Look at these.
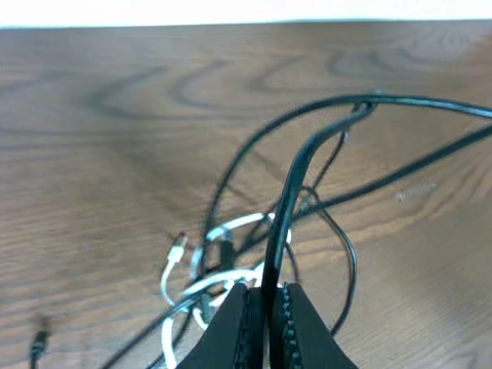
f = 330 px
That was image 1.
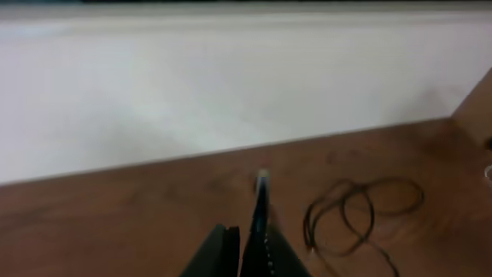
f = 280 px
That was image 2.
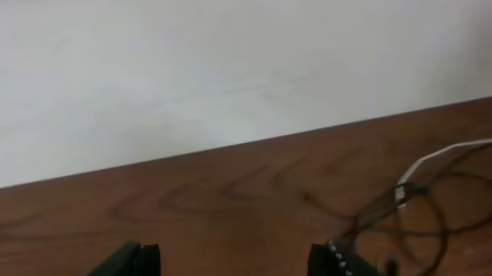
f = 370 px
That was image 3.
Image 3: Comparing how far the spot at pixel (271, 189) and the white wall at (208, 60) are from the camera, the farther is the spot at pixel (271, 189).
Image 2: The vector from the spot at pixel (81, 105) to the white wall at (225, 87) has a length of 293 millimetres.
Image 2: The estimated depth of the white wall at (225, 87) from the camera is 615 millimetres.
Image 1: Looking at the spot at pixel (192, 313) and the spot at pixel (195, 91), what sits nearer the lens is the spot at pixel (192, 313).
